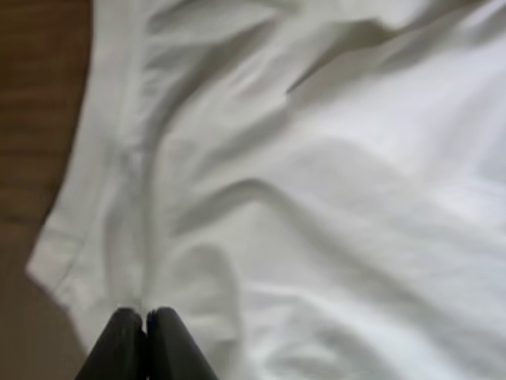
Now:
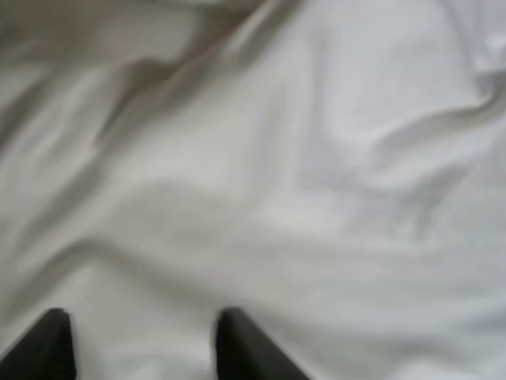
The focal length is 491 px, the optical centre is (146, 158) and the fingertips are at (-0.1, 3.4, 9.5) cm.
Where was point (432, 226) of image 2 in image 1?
out of view
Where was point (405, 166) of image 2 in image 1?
out of view
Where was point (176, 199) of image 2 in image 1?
[352, 161]
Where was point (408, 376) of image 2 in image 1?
out of view
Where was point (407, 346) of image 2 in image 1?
out of view
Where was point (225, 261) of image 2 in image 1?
[381, 230]
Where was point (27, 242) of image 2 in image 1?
[207, 167]
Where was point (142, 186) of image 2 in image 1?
[324, 141]
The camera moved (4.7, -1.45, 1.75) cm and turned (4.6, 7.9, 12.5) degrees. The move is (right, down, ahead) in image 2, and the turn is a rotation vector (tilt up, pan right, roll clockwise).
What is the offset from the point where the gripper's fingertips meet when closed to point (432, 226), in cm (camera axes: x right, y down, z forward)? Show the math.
Same point in image 1: out of view, so can't triangulate
Depth ≈ 21.9 cm
Right of the camera ≈ 12.9 cm
Down from the camera ≈ 3.1 cm
From the fingertips = (right, down, depth) - fingertips = (12.9, 3.1, 21.9) - (-0.1, 3.4, 9.5) = (13.0, -0.3, 12.4) cm
Between the fingers? no
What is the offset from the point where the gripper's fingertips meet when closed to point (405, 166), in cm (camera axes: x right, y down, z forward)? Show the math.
Same point in image 1: out of view, so can't triangulate
Depth ≈ 21.4 cm
Right of the camera = (x - centre x) × depth / focal length = (405 - 146) × 21.4 / 491 = 11.3 cm
Down from the camera = (y - centre y) × depth / focal length = (166 - 158) × 21.4 / 491 = 0.3 cm
From the fingertips = (right, down, depth) - fingertips = (11.3, 0.3, 21.4) - (-0.1, 3.4, 9.5) = (11.4, -3.1, 11.9) cm
Between the fingers? no
